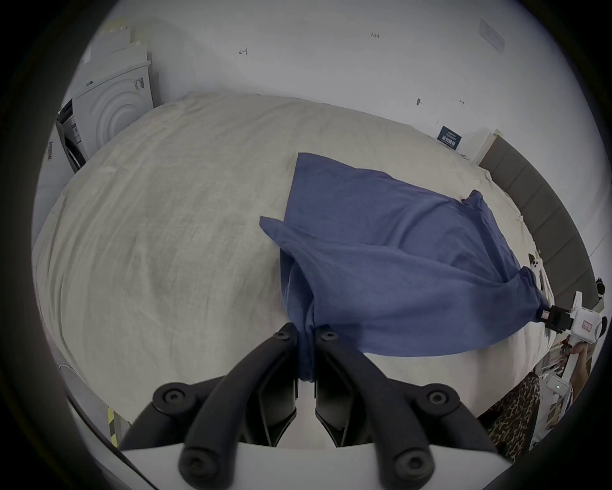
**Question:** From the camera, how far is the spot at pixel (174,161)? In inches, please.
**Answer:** 10.7 inches from the camera.

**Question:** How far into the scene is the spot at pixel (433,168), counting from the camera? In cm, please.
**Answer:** Approximately 45.1 centimeters.

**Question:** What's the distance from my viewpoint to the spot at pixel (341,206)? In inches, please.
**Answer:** Its depth is about 9.8 inches.

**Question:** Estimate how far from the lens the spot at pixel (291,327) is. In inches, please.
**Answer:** Roughly 3.9 inches from the viewpoint.

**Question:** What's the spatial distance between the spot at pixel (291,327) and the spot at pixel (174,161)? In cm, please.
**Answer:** Around 37.6 centimeters, point to point.

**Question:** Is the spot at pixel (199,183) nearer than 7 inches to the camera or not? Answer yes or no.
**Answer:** no

